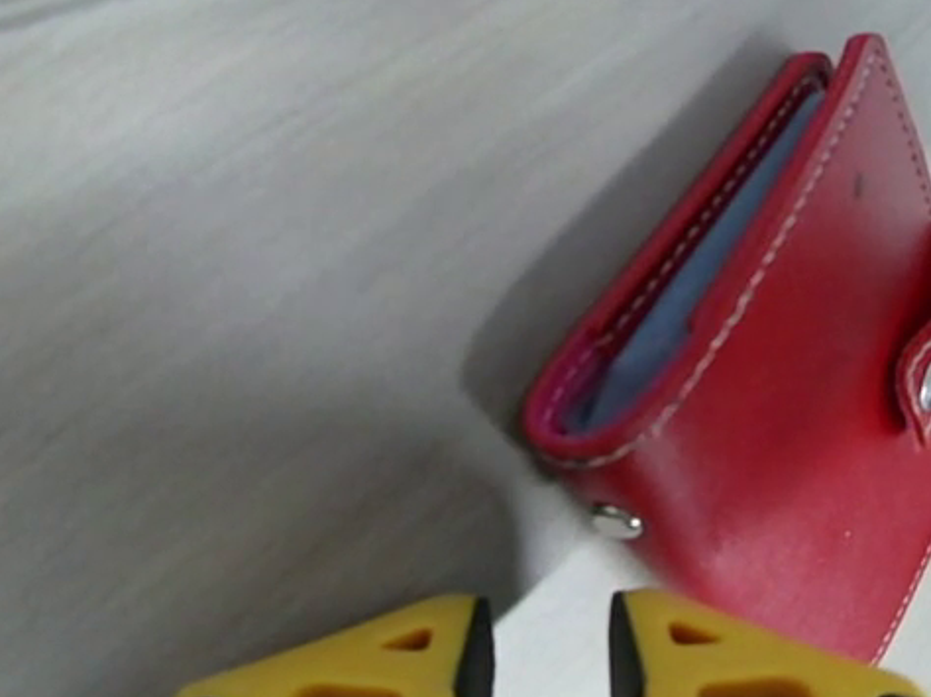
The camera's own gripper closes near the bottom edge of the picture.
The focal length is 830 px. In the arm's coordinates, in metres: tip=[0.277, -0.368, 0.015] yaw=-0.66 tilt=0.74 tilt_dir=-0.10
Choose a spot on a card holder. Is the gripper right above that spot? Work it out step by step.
Card holder: pixel (780, 391)
Where the gripper would land: (505, 625)
Gap right in the picture ~ 0.029 m
Gap up in the picture ~ 0.030 m
Picture right, in the arm's axes = (cos(yaw), sin(yaw)) = (cos(-0.66), sin(-0.66)) = (0.790, -0.613)
Picture up, in the arm's axes = (-sin(yaw), cos(yaw)) = (0.613, 0.790)
Move = gap right * picture right + gap up * picture up = 0.029 * (0.790, -0.613) + 0.030 * (0.613, 0.790) = (0.041, 0.006) m
New position = tip + move = (0.277, -0.368) + (0.041, 0.006) = (0.318, -0.362) m
Distance to move = sqrt(0.041**2 + 0.006**2) = 0.041 m
Lined up (within 0.02 m)? 0.041 >= 0.02, so no
